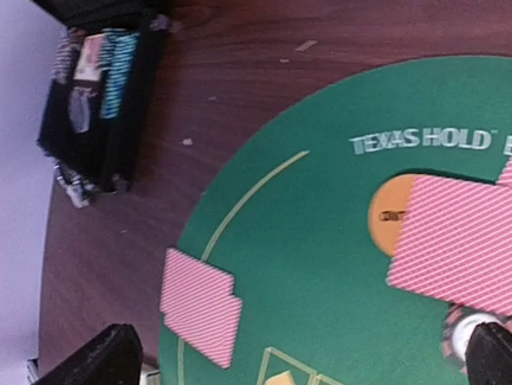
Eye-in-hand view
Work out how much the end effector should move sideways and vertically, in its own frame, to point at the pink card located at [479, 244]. right 3.6in, down 1.5in
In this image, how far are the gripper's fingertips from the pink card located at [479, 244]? 5.2in
